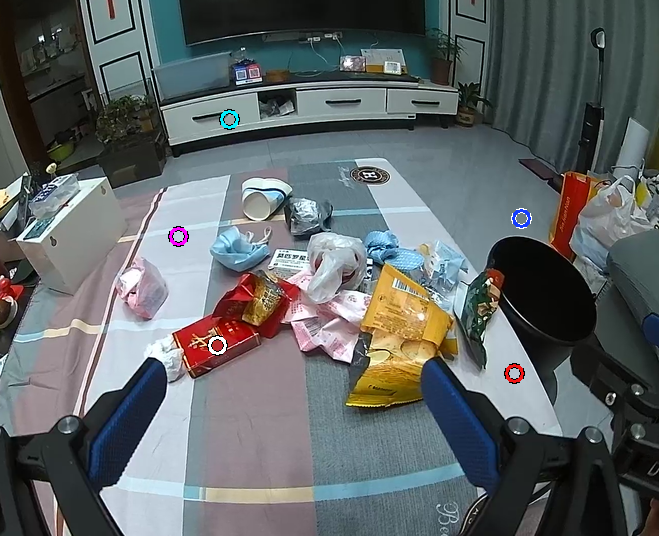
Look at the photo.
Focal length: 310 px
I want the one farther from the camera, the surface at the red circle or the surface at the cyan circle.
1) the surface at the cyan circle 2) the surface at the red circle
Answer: 1)
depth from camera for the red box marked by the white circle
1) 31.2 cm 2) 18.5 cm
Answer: 1)
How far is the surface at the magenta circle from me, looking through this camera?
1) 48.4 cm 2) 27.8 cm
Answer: 1)
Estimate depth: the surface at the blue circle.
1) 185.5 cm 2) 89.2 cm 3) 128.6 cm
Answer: 3)
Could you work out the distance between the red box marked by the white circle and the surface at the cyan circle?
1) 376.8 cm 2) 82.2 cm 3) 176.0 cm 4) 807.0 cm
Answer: 3)
